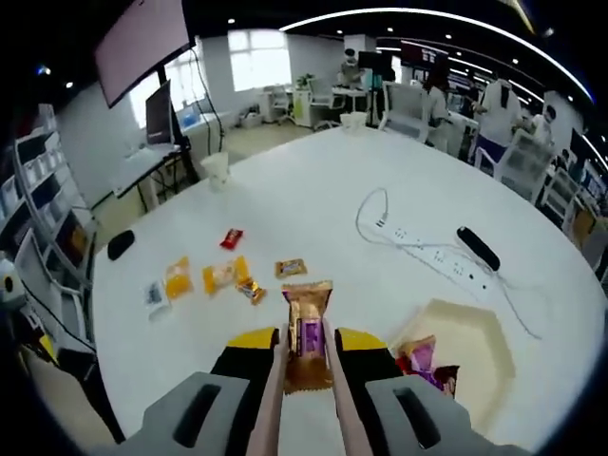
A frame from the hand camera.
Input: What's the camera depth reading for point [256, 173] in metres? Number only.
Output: 0.533
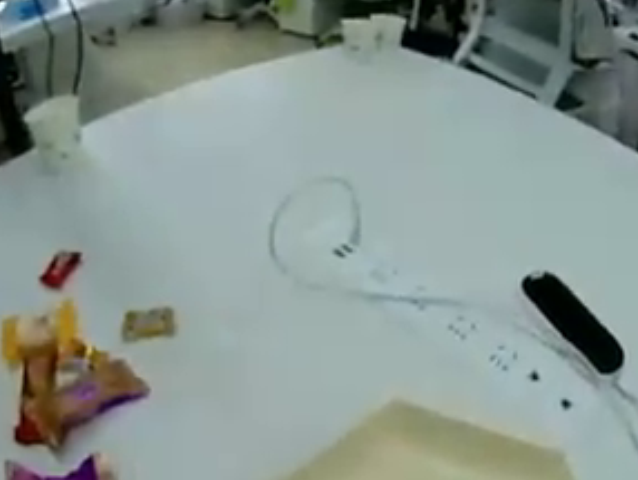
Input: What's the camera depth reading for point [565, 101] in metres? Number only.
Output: 1.640
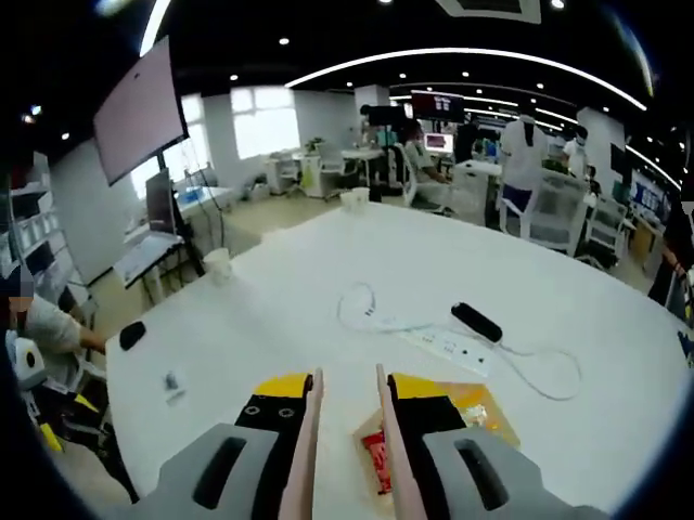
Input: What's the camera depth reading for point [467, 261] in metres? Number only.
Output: 0.575
